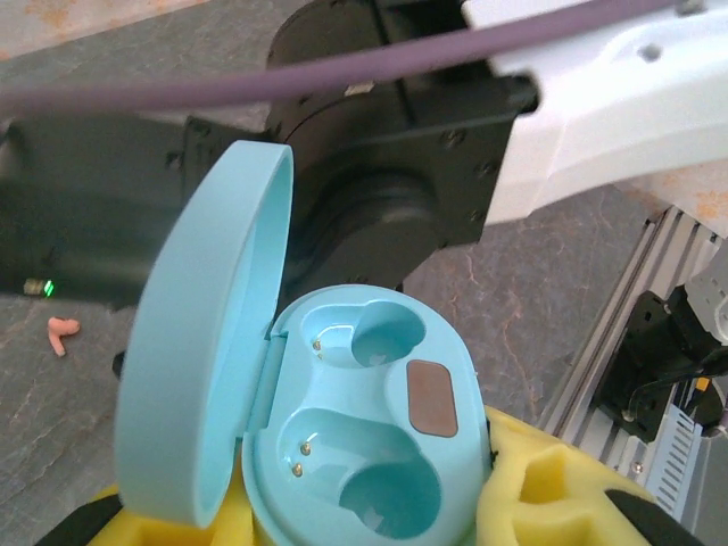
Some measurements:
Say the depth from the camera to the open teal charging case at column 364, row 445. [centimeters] ~7.3 centimeters
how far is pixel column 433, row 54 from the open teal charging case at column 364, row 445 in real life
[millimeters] ~95 millimeters
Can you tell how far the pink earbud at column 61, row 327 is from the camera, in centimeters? ~36.4 centimeters
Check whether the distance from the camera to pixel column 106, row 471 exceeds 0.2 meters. Yep
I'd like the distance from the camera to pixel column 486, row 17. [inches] ~5.1 inches
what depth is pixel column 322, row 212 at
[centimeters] ~12.5 centimeters
